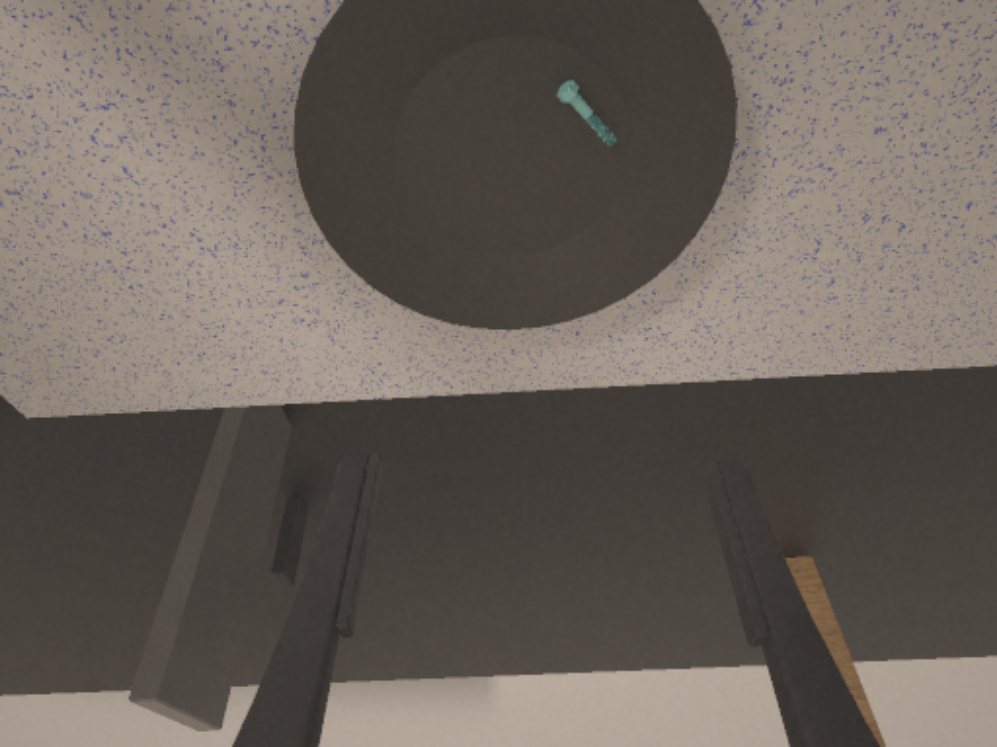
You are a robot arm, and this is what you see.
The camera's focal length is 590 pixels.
### Robot, is the point at x=715, y=180 under 5 in from your finger tips?
no

### Left/right offset of the bolt with respect to the end effector?
1.0 in right

### Looking at the image, does the plate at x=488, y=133 sit to the right of the end effector?
no

### What lateral correction lines the TCP up with the point at x=233, y=16?
4.6 in left

### Give me the fingertip distance to the point at x=982, y=336.
15.6 in

